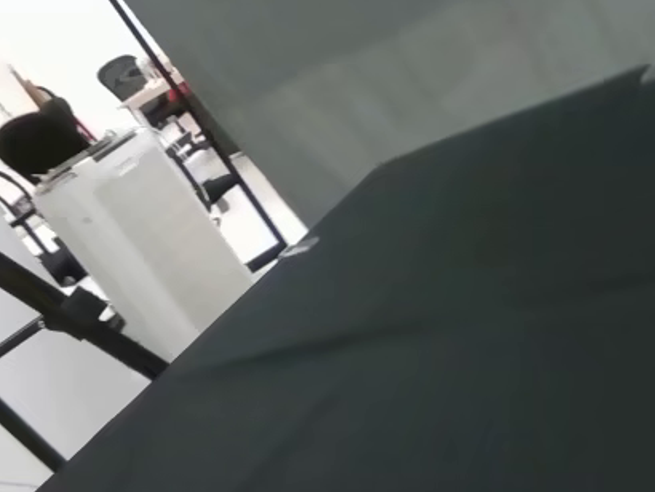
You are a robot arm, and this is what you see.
Which is farther away in this picture, the spot at pixel [15, 154] or the spot at pixel [99, 170]?
Answer:
The spot at pixel [15, 154]
Of the two, the spot at pixel [486, 325] and the spot at pixel [93, 56], which one is farther back?
Answer:
The spot at pixel [93, 56]
how much deeper in the frame is the spot at pixel [141, 269] than the spot at pixel [553, 334]
I need it in m.
Answer:
2.27 metres
